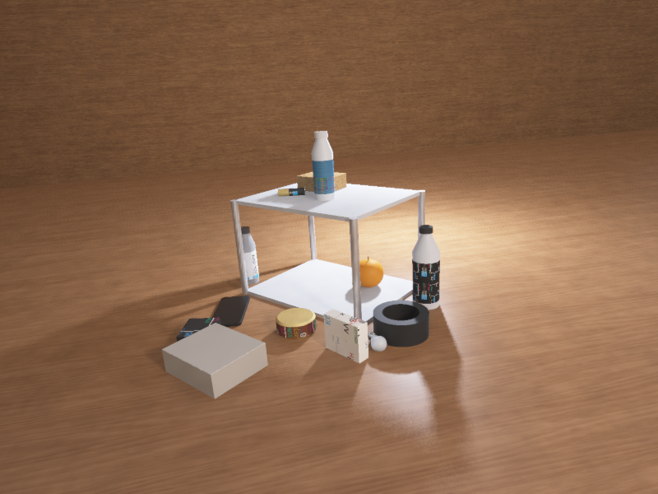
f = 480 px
> distance from camera to the box at (346, 335)?
The box at (346, 335) is at a depth of 896 mm.
> The phone at (232, 310) and the box at (346, 335): distance?
Between the phone at (232, 310) and the box at (346, 335), the distance is 346 mm.
> What's the depth to the can at (295, 323)?
The z-distance from the camera to the can at (295, 323) is 987 mm.
> How far does pixel (390, 174) lie from the point of view of this shot?
The distance between the camera and pixel (390, 174) comes out to 2701 mm.
